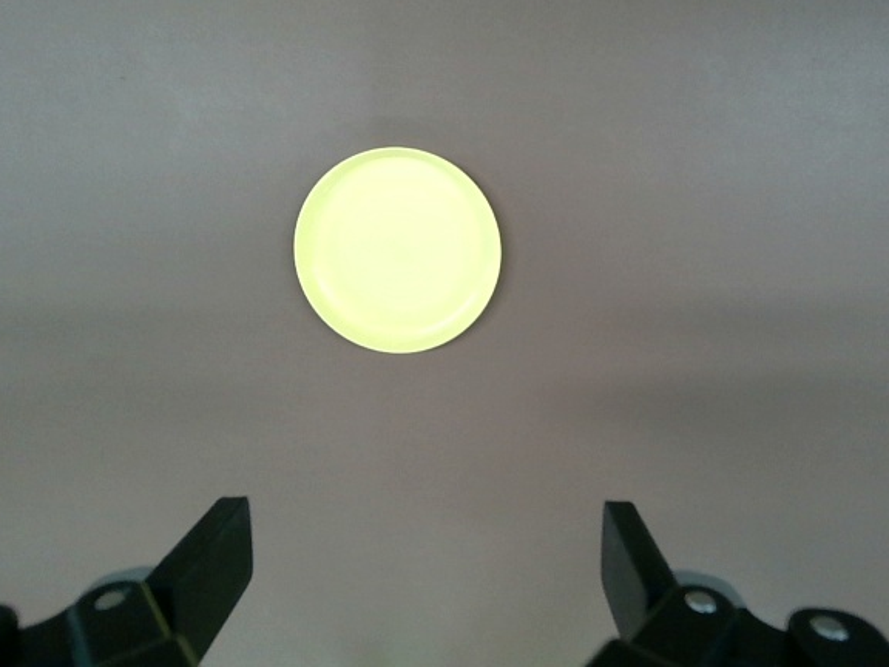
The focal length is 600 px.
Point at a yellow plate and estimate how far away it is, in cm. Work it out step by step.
Pixel: (395, 233)
Edge pixels: (323, 176), (471, 323)
Span in the image = √((471 - 323)² + (323 - 176)²) = 209 px
True span ≈ 18.5 cm
Depth = focal length × true span / span in the image = 600 × 18.5 / 209 = 53.1 cm
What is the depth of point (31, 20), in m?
0.517
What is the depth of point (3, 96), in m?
0.529
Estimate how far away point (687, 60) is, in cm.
51.3
